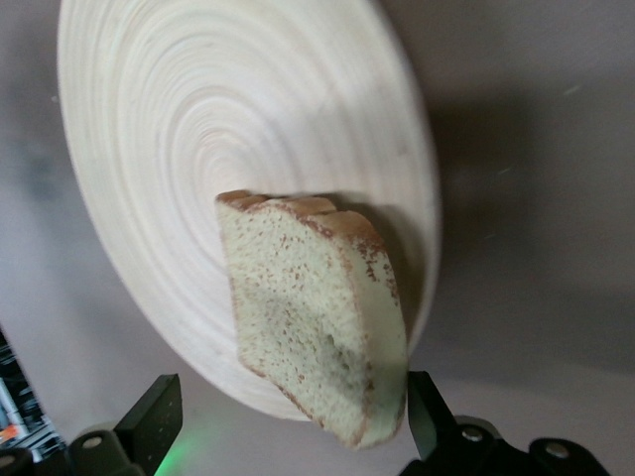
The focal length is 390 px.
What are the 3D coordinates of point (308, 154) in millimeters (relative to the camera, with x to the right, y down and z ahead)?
(-6, -43, 196)

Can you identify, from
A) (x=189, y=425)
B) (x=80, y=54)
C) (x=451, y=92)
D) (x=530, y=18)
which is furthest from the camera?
(x=189, y=425)

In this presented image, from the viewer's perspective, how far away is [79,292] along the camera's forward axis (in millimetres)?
560

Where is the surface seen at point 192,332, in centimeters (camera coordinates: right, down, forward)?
(-10.1, 7.5, 30.6)

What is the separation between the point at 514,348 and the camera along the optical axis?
0.18m

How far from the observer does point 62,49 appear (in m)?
0.26

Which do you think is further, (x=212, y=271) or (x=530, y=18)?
(x=212, y=271)

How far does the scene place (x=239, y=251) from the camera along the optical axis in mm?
215

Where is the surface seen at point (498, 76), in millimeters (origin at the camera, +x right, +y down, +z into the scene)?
(70, -64, 150)

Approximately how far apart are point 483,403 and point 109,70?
310mm

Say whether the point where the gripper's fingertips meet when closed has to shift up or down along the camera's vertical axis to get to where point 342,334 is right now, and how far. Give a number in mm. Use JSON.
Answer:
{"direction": "up", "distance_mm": 21}

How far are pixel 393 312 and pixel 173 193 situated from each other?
198 millimetres

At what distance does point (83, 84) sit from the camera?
0.27 m

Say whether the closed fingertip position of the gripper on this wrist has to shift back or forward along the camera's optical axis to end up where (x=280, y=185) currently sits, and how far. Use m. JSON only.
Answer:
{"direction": "forward", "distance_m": 0.055}

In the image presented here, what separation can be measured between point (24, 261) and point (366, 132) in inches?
30.83

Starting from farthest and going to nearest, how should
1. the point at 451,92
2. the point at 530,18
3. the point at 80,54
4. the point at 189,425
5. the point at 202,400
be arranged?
the point at 189,425 > the point at 202,400 > the point at 80,54 > the point at 451,92 > the point at 530,18

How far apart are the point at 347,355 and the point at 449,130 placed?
0.11 meters

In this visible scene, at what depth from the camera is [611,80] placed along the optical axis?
13.0cm

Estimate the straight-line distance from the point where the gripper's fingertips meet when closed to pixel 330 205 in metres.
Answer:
0.08

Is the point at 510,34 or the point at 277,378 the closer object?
the point at 510,34

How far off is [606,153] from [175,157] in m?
0.24

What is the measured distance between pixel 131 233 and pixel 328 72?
0.739 feet

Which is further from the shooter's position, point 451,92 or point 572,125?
point 451,92

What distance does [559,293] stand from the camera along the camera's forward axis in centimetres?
16.4

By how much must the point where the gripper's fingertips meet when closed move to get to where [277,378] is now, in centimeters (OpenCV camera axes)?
(-1.3, 1.8, 5.0)

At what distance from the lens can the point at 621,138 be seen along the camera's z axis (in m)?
0.13

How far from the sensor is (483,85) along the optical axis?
0.507 feet
